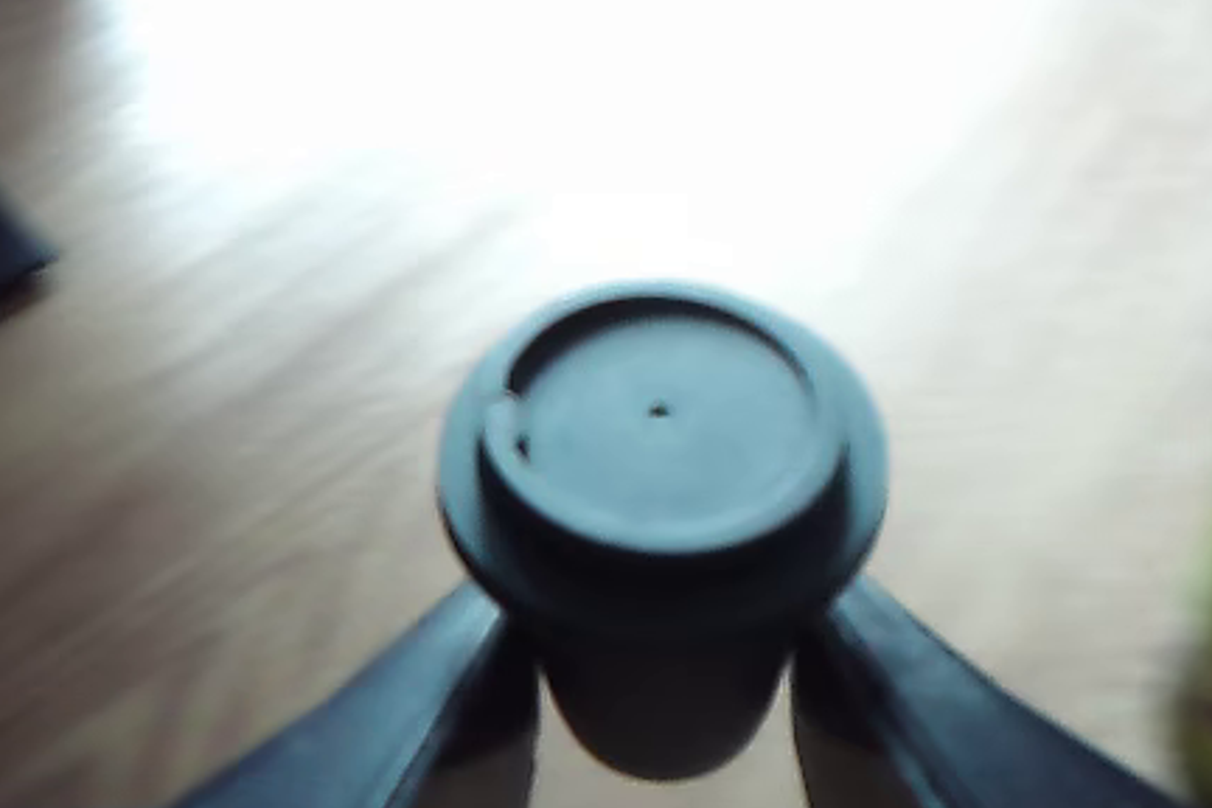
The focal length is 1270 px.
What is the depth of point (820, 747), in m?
0.110
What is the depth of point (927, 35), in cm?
45.1
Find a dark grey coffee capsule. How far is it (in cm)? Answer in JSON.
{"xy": [663, 458], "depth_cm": 9.5}
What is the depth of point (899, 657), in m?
0.101
